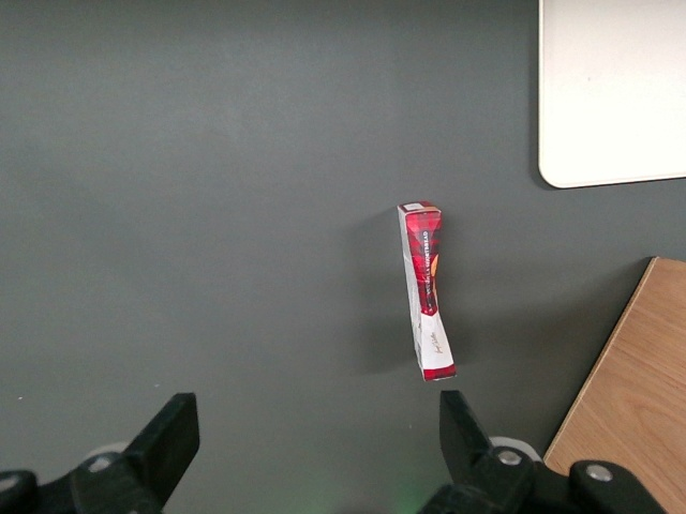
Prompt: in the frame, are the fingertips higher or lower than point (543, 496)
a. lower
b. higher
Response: b.

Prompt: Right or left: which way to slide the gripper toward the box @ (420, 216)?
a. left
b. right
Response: b.

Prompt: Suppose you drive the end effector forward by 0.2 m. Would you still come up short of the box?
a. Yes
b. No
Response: a.

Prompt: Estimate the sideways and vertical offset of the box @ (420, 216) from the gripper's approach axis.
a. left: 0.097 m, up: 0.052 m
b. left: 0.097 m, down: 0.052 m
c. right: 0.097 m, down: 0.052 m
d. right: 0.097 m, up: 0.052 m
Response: d.

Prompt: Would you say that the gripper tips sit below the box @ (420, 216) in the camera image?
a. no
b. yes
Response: b.

